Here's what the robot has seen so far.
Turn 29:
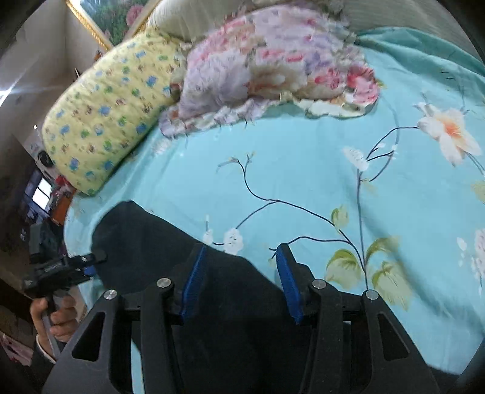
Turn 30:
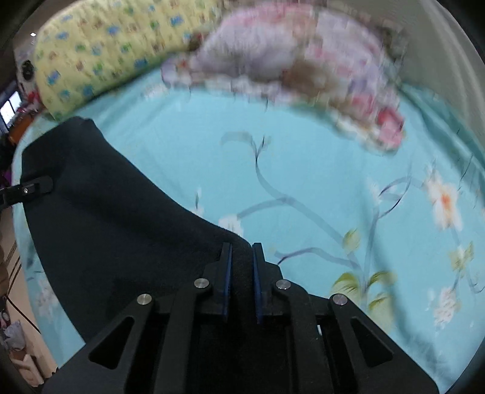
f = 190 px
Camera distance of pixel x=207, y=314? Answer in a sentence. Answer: Measured from the camera, pixel x=207, y=314 is 6.6 cm away.
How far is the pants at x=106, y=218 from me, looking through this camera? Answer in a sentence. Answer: Relative to the camera, the pants at x=106, y=218 sit at a depth of 13.8 cm.
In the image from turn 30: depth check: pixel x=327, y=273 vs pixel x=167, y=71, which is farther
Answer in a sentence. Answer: Of pixel x=327, y=273 and pixel x=167, y=71, the one farther from the camera is pixel x=167, y=71.
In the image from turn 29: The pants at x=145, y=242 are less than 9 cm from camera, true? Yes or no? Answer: no
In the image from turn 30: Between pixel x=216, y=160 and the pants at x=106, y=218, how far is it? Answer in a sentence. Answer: The distance of the pants at x=106, y=218 from pixel x=216, y=160 is about 12.9 cm.
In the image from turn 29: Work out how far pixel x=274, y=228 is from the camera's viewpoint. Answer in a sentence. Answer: The camera depth at pixel x=274, y=228 is 17.7 cm.
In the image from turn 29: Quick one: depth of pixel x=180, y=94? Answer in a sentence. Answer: The distance between the lens and pixel x=180, y=94 is 42.7 cm.
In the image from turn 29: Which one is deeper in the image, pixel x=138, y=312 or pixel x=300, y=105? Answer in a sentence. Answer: Of pixel x=300, y=105 and pixel x=138, y=312, the one with the larger depth is pixel x=300, y=105.
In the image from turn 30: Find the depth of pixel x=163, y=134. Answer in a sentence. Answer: Pixel x=163, y=134 lies at roughly 23.0 cm from the camera.
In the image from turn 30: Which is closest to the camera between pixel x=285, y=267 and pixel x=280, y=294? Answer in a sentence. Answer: Of pixel x=285, y=267 and pixel x=280, y=294, the one in front from the camera's view is pixel x=280, y=294.
